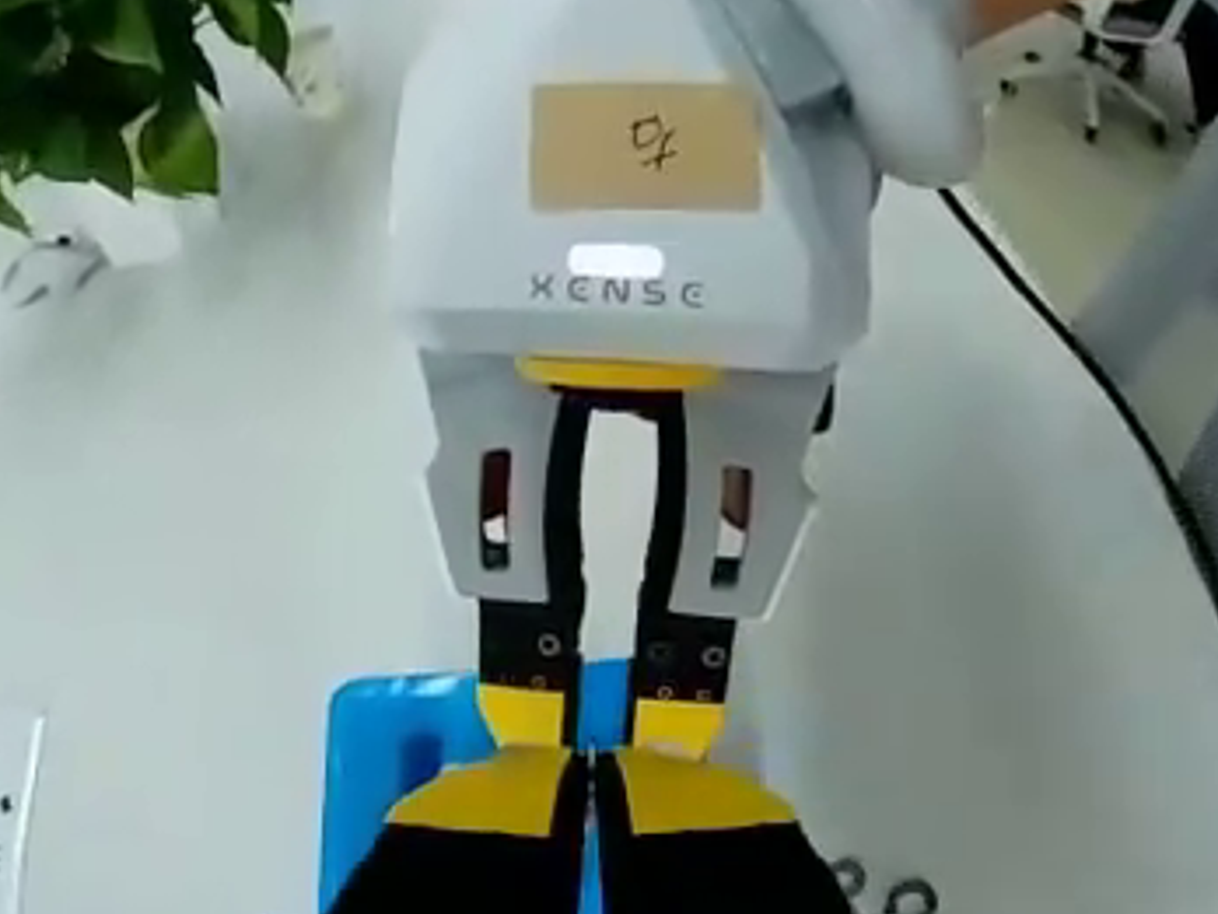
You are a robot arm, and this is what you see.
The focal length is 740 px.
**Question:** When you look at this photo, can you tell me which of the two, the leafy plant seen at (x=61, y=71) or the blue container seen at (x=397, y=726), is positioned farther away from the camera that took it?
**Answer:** the leafy plant

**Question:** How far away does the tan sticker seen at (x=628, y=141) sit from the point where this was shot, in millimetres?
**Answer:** 76 mm

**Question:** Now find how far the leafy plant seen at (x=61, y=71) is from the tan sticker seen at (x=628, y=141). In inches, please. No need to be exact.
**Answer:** 19 in

